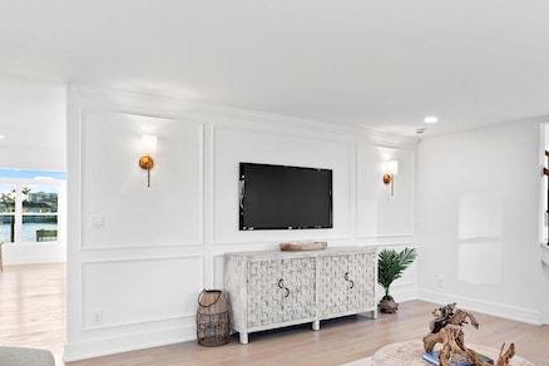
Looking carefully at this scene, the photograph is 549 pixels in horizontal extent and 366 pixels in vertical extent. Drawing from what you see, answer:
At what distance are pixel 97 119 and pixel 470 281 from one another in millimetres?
4821

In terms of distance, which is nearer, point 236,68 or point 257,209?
point 236,68

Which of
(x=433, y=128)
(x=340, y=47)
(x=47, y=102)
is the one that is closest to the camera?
(x=340, y=47)

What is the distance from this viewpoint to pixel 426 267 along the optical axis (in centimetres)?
617

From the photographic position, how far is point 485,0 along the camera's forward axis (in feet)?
7.43

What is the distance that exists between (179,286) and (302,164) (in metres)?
2.02

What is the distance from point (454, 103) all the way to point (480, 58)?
1323 millimetres

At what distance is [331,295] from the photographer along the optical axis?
4.82m

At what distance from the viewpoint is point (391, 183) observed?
19.9ft

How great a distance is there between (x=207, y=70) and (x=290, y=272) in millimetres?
2214

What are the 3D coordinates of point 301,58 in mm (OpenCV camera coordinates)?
(198, -889, 3173)

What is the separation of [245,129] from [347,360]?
8.55 feet

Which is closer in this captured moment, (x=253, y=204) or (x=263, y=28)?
(x=263, y=28)

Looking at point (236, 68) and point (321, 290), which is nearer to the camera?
point (236, 68)

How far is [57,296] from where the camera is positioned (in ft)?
21.8

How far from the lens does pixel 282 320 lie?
443 centimetres

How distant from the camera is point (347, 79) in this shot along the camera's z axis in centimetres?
366

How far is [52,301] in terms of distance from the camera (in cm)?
626

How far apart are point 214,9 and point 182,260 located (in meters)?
2.66

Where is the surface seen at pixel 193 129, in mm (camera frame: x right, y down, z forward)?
(-818, -536, 4518)

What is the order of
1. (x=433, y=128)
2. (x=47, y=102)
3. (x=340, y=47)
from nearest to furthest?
1. (x=340, y=47)
2. (x=47, y=102)
3. (x=433, y=128)

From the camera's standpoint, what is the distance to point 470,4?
90.9 inches

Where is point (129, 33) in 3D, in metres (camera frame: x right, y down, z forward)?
(-0.89, -0.92, 2.79)
